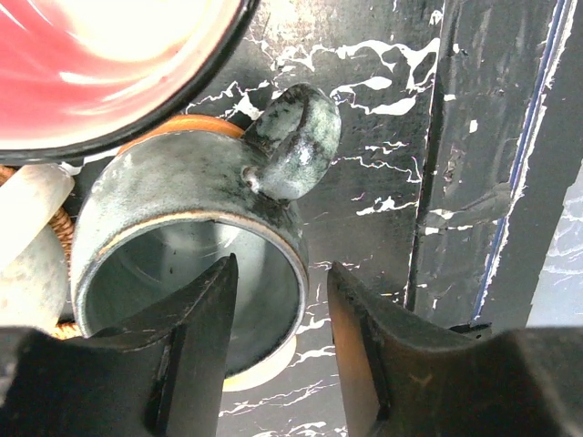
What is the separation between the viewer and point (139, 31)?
154mm

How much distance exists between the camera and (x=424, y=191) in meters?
0.24

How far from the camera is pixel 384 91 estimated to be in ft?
0.65

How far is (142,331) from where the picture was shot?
0.07 m

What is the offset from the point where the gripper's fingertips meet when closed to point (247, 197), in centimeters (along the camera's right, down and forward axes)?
(-1.0, -2.7, -3.3)

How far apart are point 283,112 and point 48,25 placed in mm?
104

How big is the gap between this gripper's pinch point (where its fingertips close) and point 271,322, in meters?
0.02

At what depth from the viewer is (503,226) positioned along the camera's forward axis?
0.892ft

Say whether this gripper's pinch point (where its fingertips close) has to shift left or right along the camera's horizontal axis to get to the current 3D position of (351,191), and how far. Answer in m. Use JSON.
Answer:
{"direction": "right", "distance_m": 0.044}

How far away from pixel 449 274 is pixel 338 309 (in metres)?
0.21

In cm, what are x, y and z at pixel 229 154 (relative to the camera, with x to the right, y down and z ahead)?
(-2.0, -2.4, 13.0)

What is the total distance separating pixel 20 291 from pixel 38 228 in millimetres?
37

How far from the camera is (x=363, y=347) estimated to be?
0.08m

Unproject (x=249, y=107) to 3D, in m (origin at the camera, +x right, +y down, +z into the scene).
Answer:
(-0.019, -0.059, 0.187)

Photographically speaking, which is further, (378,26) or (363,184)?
(363,184)

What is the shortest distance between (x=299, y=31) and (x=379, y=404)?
6.60 inches

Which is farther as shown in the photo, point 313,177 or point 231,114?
point 231,114

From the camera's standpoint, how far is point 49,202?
118mm

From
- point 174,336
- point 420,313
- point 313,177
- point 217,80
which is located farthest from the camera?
point 420,313

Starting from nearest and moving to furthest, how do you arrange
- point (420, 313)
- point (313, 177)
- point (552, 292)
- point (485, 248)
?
point (313, 177) → point (485, 248) → point (420, 313) → point (552, 292)

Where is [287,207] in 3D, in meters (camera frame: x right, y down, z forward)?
(0.001, -0.005, 0.131)

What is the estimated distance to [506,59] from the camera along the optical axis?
0.678 ft

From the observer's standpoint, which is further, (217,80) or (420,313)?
(420,313)

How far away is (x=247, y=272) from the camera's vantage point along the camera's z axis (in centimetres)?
17.6

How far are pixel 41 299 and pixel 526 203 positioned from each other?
0.31 m

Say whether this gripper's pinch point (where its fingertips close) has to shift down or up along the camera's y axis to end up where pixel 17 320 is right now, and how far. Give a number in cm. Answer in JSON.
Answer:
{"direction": "down", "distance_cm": 1.9}
